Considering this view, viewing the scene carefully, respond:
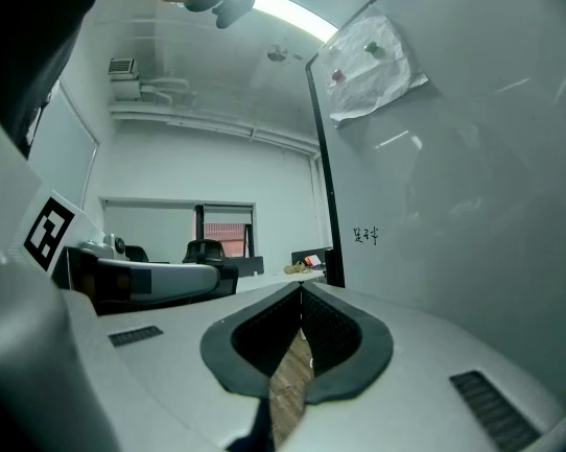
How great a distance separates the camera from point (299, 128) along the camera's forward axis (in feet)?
8.789

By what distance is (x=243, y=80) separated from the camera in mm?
1774

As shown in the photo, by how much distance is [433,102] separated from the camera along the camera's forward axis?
117 mm

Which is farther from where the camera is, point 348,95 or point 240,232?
point 240,232

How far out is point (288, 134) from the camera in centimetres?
234.6

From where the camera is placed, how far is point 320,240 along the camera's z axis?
2690 millimetres

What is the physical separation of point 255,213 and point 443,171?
2.313 m

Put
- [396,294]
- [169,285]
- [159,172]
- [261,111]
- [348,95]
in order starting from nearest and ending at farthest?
1. [169,285]
2. [396,294]
3. [348,95]
4. [159,172]
5. [261,111]

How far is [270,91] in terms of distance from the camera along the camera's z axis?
2.037 m

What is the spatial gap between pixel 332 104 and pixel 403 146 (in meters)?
0.205

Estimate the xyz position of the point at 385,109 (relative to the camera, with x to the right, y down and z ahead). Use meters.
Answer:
(0.165, -0.189, 0.182)

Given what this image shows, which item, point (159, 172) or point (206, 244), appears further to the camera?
point (159, 172)

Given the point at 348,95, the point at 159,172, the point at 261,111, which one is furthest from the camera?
the point at 261,111

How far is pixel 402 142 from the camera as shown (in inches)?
6.75

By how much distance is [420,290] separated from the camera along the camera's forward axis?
0.545 ft

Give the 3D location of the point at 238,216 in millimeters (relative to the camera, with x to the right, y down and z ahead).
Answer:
(-676, -136, 2378)

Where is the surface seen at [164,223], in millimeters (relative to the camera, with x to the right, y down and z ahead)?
(-1576, 5, 1880)

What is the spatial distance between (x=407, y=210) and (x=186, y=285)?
0.269 m

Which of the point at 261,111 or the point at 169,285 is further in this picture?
the point at 261,111

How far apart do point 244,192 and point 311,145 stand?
4.959 ft

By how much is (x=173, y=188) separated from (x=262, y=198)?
1278 mm

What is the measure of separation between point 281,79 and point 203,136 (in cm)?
149.5

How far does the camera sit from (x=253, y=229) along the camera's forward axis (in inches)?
94.03
